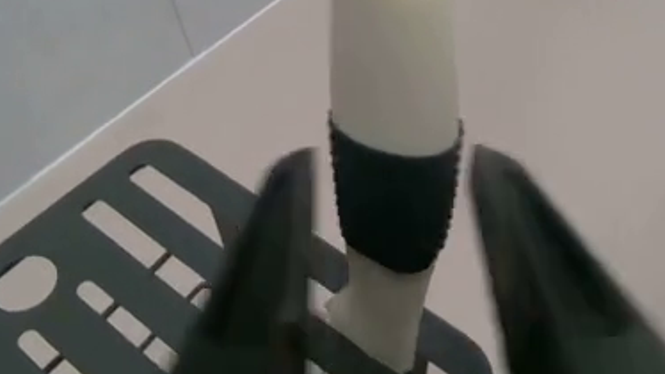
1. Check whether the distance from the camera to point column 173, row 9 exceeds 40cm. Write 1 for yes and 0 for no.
1
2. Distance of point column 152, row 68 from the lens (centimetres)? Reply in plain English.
Point column 152, row 68 has a depth from the camera of 56cm.
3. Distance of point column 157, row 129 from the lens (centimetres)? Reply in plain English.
Seen from the camera, point column 157, row 129 lies at a depth of 53cm.
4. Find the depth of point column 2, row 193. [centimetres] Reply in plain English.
The picture puts point column 2, row 193 at a depth of 48cm.
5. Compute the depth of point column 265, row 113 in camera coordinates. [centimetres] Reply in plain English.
The picture puts point column 265, row 113 at a depth of 53cm.
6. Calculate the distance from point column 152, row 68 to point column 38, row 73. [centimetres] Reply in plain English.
Measured in 3D, the distance from point column 152, row 68 to point column 38, row 73 is 11cm.
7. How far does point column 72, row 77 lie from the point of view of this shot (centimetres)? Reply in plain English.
The camera's distance to point column 72, row 77 comes out to 49cm.
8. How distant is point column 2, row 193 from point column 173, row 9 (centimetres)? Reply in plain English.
distance from point column 173, row 9 to point column 2, row 193 is roughly 22cm
